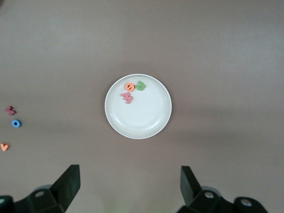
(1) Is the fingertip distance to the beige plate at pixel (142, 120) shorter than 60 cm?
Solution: Yes.
